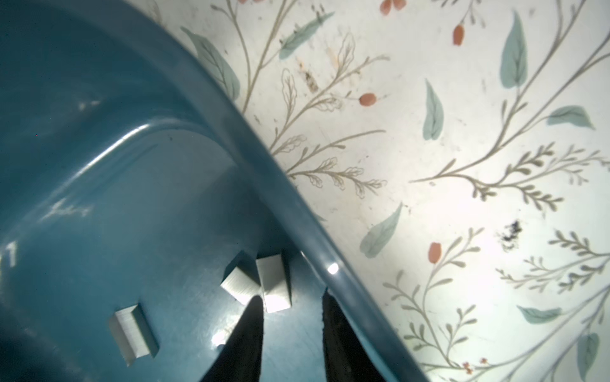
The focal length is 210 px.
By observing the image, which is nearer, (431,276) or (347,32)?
(347,32)

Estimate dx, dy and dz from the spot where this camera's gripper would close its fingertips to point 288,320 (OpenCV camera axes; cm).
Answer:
(-0.2, 1.7, 2.0)

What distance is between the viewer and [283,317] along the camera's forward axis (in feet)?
0.37

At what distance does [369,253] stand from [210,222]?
8.3 centimetres

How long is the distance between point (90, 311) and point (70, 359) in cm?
2.8

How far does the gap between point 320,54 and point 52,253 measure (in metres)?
0.15

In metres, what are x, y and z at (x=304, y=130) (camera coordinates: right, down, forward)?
(0.005, -0.025, 0.103)

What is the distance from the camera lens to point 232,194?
10.2 centimetres

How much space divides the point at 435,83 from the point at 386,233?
0.239 feet

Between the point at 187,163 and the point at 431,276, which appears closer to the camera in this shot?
the point at 187,163

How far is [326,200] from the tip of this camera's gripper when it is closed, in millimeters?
49

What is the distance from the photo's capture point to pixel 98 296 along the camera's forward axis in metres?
0.11

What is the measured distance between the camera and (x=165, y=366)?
0.374 ft

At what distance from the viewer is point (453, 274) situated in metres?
0.12

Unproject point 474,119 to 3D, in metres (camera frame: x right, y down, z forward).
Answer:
(0.090, -0.031, 0.107)

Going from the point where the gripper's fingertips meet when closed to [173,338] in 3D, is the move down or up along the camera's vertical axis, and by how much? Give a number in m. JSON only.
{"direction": "down", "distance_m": 0.024}

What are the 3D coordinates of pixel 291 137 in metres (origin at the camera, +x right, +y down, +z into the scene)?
(-0.001, -0.022, 0.103)

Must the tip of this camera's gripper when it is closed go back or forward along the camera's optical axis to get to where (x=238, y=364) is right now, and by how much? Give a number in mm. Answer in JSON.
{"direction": "back", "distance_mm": 34}

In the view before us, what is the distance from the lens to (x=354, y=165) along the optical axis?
107 mm

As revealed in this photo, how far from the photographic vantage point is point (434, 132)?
10.7 centimetres

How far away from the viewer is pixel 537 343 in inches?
5.09

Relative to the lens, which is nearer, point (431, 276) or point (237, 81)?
point (237, 81)

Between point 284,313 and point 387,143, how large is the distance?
98 mm

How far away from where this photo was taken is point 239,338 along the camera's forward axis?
6.9cm

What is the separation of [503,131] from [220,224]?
0.487 feet
